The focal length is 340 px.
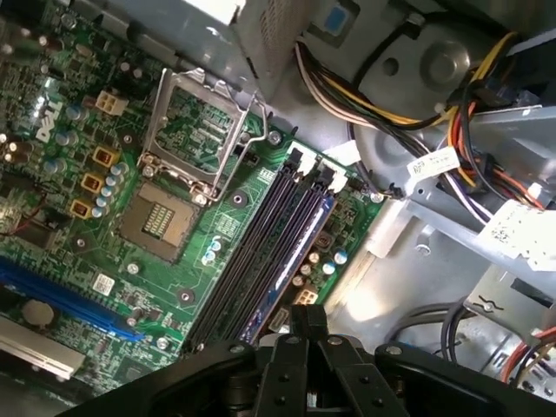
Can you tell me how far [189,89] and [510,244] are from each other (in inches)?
6.17

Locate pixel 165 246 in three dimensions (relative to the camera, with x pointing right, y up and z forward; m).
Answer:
(-0.072, -0.022, 0.218)

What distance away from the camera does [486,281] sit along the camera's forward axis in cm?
17.7

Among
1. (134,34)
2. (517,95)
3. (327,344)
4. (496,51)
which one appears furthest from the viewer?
(134,34)

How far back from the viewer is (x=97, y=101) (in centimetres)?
18.9

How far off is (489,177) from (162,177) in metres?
0.193

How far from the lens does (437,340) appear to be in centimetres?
24.9

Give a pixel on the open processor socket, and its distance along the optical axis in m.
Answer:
[188,131], 0.205 m

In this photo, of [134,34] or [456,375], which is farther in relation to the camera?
[134,34]

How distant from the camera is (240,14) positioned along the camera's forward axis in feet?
0.200

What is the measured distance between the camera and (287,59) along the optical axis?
0.600 ft

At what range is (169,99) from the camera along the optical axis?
0.200 meters

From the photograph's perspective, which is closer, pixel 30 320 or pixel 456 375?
pixel 456 375

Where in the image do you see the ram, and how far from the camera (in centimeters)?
[292, 257], 20.1 centimeters

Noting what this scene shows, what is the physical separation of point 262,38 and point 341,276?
0.569 feet

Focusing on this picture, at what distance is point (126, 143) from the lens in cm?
20.7

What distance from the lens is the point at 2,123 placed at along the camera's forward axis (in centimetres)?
20.5

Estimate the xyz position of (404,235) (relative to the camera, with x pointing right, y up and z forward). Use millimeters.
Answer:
(86, -16, 233)

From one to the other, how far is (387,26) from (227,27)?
0.566ft

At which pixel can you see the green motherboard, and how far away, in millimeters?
[52,155], 209 millimeters
